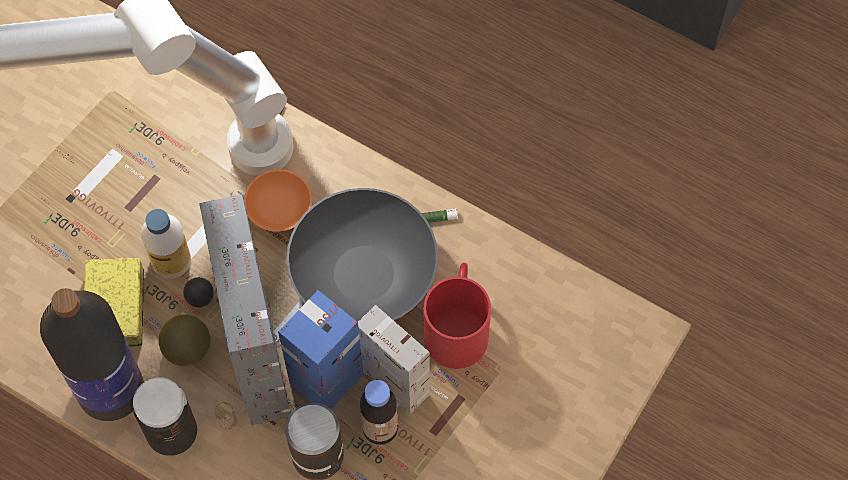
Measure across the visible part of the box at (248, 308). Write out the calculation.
Actual size ≈ 5.3 cm
Endpoints: (222, 314), (267, 305)
Size in the image = √((267 − 222)² + (314 − 305)²) = 46 px
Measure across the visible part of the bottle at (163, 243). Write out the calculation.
Actual size ≈ 5.1 cm
Endpoints: (146, 249), (184, 237)
Size in the image = √((184 − 146)² + (249 − 237)²) = 40 px
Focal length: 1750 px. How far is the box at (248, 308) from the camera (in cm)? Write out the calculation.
Depth = focal length × actual size ÷ size in the image = 1750 × 5.3 ÷ 46 = 201.6 cm
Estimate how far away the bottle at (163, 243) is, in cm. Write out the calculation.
Depth = focal length × actual size ÷ size in the image = 1750 × 5.1 ÷ 40 = 223.1 cm
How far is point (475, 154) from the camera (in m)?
3.356
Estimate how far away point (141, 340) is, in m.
2.288
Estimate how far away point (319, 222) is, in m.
2.327
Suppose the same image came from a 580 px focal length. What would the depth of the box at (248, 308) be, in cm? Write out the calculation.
Depth = focal length × actual size ÷ size in the image = 580 × 5.3 ÷ 46 = 66.8 cm
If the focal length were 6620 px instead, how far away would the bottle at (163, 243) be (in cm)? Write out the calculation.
Depth = focal length × actual size ÷ size in the image = 6620 × 5.1 ÷ 40 = 844.0 cm
